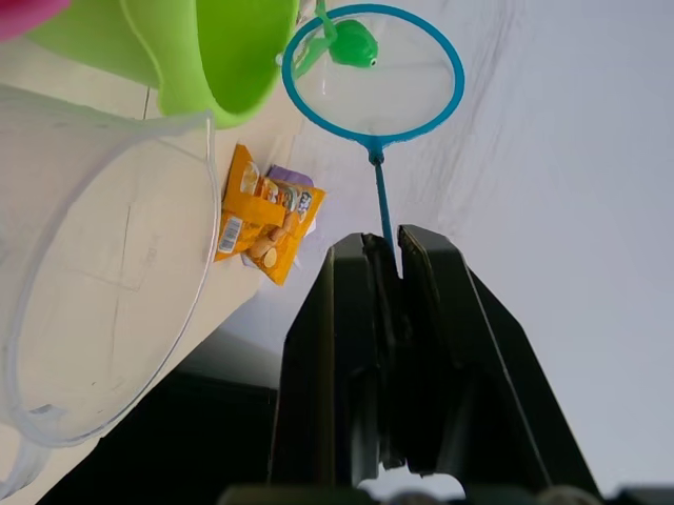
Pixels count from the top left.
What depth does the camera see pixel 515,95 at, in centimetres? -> 59.7cm or so.
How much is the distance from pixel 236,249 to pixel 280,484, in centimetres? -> Looks like 40.3cm.
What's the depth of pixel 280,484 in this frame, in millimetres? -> Approximately 59mm.
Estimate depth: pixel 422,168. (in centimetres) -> That's 65.5cm.
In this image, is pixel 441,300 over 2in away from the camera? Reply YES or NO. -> YES.
